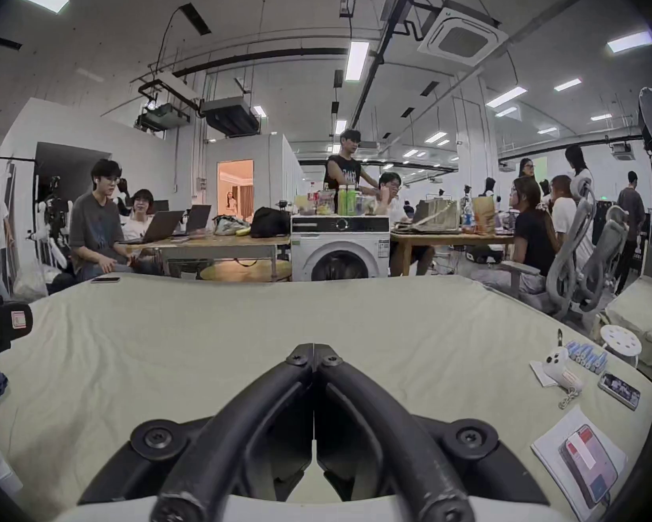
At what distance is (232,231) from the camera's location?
129.3 cm

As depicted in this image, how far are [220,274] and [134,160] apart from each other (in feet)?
15.62

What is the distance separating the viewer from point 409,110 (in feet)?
23.26

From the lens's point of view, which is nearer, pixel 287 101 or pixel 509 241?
pixel 509 241

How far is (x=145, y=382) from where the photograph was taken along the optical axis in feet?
0.97

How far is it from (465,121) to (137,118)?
885.0 cm

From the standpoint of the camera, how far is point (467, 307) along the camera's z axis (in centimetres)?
65.8

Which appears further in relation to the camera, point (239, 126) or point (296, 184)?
point (296, 184)

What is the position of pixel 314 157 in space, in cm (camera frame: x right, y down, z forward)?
(-41.8, -395.9, 803.6)

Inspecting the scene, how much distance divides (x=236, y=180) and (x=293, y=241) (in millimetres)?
5963

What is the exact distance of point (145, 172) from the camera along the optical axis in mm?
3957

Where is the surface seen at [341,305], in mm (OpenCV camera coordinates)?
(52, 147, 732)

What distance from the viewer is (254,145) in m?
5.51

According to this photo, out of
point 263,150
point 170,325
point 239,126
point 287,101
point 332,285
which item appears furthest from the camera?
point 287,101

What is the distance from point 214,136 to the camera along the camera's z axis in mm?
5506

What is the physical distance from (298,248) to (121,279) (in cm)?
100.9

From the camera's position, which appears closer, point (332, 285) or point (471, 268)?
point (332, 285)

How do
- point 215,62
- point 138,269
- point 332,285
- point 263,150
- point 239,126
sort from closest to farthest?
1. point 332,285
2. point 138,269
3. point 215,62
4. point 239,126
5. point 263,150

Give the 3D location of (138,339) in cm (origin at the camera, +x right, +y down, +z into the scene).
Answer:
(-47.3, 21.1, 41.9)

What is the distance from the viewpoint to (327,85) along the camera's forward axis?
5.78 metres

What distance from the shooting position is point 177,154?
15.570 ft

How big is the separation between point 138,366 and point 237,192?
6.70 meters

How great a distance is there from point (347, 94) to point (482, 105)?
175.36 inches
